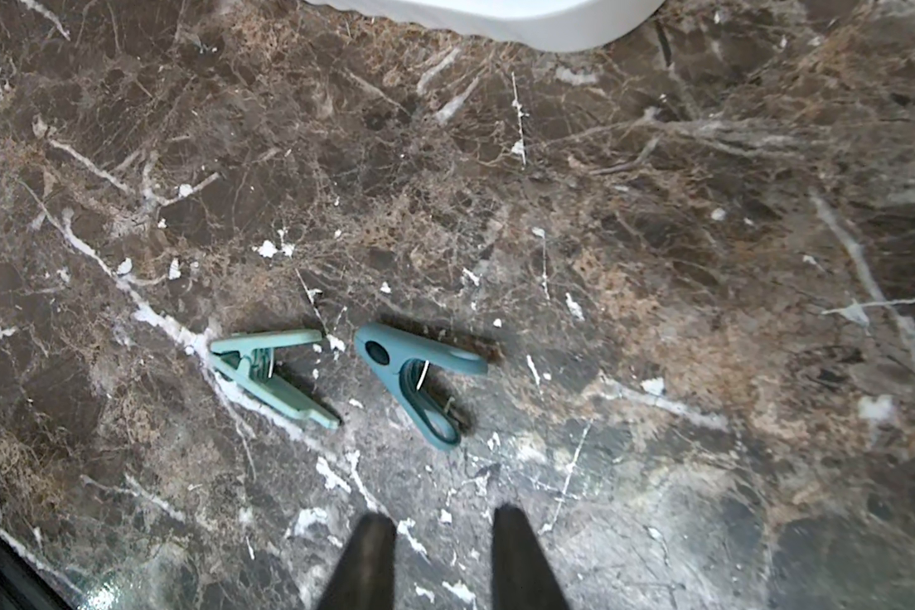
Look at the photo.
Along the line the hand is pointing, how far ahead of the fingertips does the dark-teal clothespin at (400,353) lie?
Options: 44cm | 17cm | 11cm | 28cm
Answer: 11cm
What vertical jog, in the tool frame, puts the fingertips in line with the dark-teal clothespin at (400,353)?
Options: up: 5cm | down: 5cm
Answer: down: 5cm
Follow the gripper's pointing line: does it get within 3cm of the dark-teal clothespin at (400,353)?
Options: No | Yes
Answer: No
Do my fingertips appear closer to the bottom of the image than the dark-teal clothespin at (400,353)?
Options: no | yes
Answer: yes
